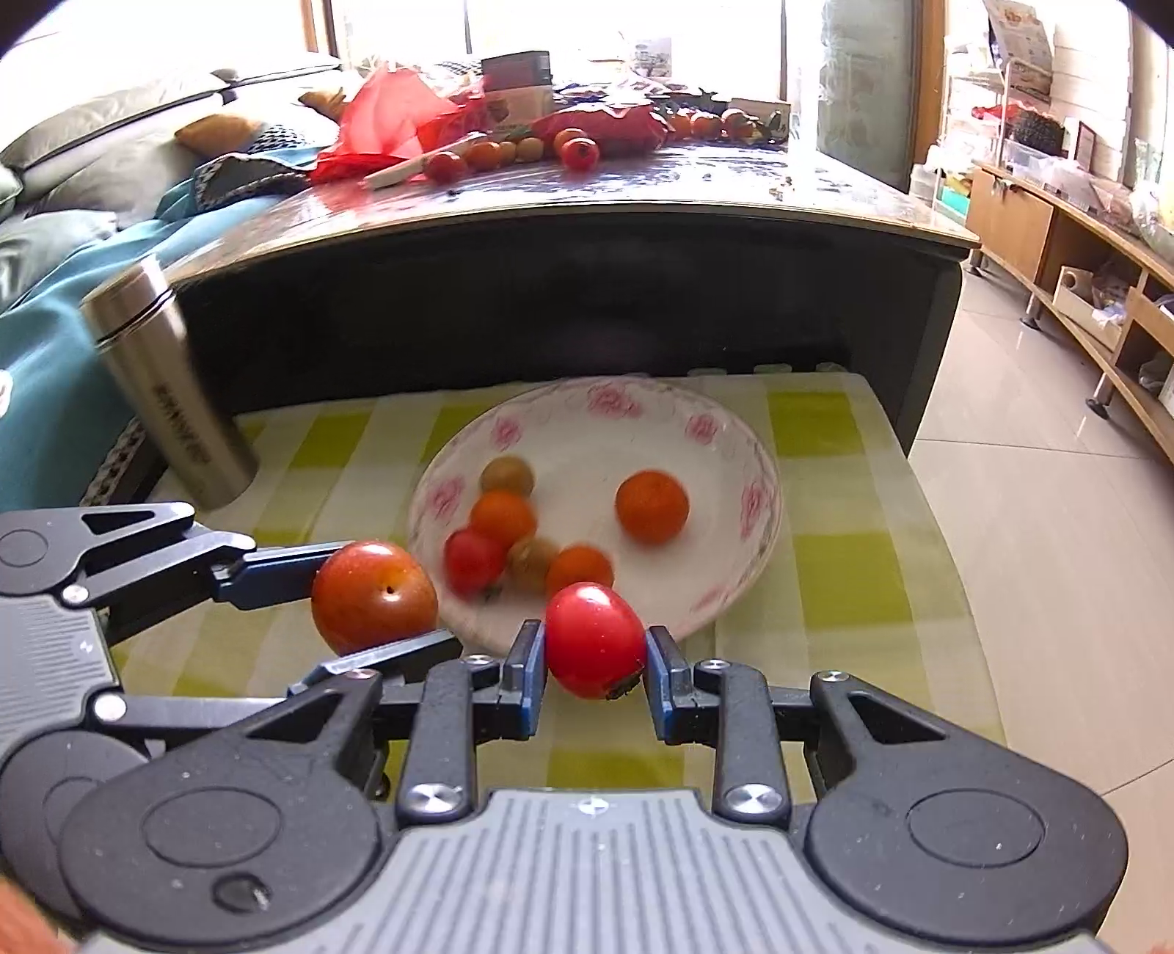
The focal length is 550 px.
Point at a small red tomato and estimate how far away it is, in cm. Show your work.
Location: (595, 639)
Endpoints: (595, 583), (595, 698)
Apparent size = 698 − 583 = 115 px
Real size ≈ 3.0 cm
Depth = focal length × real size / apparent size = 550 × 3.0 / 115 = 14.3 cm
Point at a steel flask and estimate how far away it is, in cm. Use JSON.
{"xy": [169, 390], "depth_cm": 27.4}
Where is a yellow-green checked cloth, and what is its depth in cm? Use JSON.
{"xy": [837, 573], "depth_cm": 25.3}
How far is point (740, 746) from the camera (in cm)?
6.8
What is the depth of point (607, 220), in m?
0.290
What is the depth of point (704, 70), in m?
1.913
